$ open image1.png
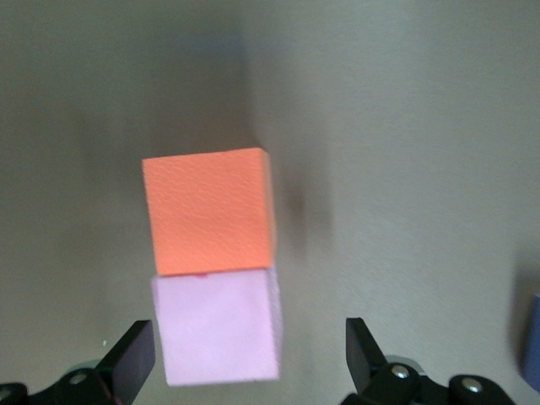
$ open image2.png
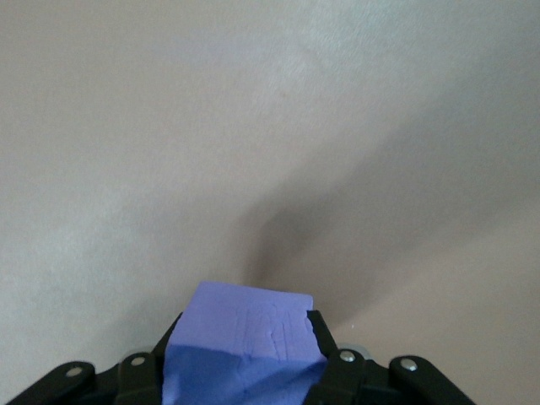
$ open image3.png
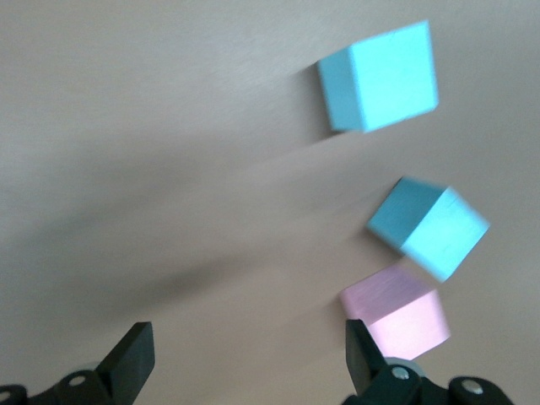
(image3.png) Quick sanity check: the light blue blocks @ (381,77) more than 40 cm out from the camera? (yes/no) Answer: no
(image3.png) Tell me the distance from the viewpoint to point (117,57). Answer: 23.8 cm
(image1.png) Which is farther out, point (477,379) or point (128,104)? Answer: point (128,104)
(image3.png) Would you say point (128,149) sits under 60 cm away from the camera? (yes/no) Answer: yes
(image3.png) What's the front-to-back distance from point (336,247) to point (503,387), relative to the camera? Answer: 10.5 cm
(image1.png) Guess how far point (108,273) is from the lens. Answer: 23.1 cm
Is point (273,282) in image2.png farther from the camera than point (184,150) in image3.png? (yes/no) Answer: no
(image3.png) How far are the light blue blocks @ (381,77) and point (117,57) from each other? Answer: 19.1 cm
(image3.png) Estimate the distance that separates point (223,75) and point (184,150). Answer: 6.7 cm
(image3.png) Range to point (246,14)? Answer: 24.9 cm
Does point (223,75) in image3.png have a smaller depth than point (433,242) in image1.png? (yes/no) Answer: no
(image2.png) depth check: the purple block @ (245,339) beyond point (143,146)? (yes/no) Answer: no
